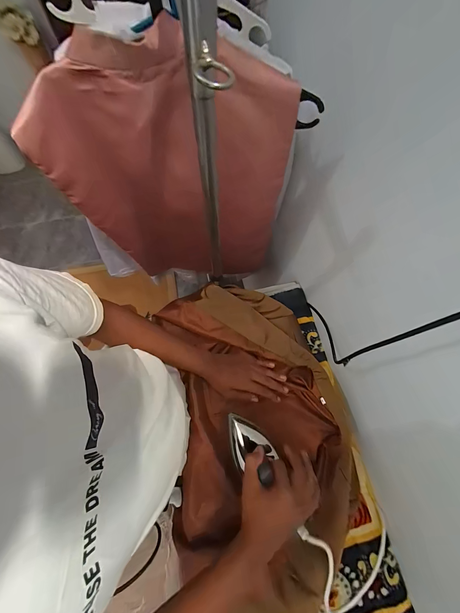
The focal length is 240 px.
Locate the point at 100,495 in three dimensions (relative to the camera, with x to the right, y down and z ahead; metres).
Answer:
(-0.120, 0.176, 0.227)

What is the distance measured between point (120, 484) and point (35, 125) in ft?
1.738

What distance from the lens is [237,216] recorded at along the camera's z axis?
569mm

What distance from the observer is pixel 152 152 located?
43.1 centimetres

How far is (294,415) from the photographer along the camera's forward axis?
0.582 m

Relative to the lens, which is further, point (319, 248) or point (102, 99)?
point (319, 248)

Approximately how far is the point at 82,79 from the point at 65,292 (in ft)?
0.980

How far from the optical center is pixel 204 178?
0.293 m

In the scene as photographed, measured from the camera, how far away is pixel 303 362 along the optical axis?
568mm

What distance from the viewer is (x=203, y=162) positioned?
0.872ft

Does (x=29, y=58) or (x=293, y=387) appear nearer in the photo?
(x=293, y=387)

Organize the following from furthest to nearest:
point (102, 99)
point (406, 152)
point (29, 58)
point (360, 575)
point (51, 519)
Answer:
point (29, 58) > point (406, 152) > point (360, 575) > point (102, 99) > point (51, 519)

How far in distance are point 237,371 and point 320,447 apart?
273 millimetres

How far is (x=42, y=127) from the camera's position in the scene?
38.3cm

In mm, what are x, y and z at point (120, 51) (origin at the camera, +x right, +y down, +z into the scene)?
(-134, -311, 287)

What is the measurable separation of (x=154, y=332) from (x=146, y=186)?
0.315 m

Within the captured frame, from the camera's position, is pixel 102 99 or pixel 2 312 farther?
pixel 102 99

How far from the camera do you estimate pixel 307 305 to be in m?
0.657

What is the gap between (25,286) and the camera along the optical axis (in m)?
0.281

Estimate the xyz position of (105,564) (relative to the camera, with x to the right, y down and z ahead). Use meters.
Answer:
(-0.108, 0.225, 0.214)

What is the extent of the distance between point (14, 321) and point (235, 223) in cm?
47.5

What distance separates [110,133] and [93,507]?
504 mm

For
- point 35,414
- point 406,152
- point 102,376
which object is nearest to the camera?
point 35,414
